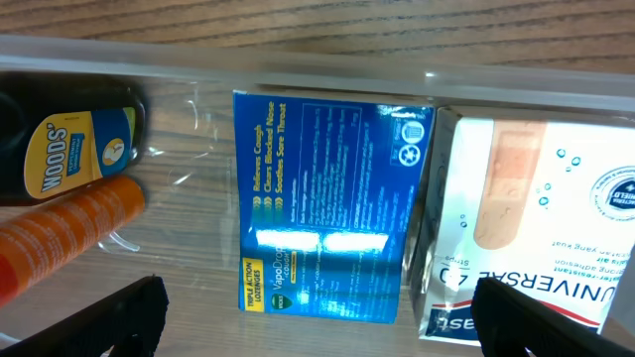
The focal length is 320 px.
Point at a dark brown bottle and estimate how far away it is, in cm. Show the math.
Location: (71, 114)
Edge pixels: (73, 74), (73, 188)
Apparent span = 188 - 74 = 114 px
Real span ≈ 4.9 cm
Depth = focal length * real span / apparent span = 320 * 4.9 / 114 = 13.8 cm
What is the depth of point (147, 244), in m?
0.202
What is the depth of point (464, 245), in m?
0.135
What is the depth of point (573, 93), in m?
0.153
